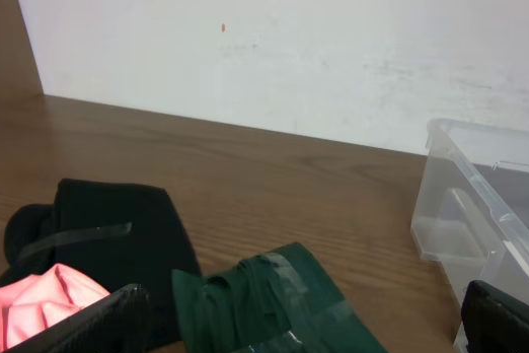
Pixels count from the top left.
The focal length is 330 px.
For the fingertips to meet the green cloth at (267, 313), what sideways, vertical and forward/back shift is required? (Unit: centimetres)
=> left: 2.1, down: 10.6 and forward: 9.1
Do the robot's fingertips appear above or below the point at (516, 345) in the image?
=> above
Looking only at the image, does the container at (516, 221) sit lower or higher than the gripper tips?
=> higher
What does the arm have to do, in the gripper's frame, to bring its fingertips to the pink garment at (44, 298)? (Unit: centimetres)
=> left: 16.0, down: 8.3 and forward: 8.1
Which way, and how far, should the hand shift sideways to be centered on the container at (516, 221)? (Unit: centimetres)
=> right: 13.9
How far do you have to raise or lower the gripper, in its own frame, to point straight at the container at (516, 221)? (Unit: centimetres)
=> down: 4.2
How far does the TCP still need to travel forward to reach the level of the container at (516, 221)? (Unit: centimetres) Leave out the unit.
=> 10.6
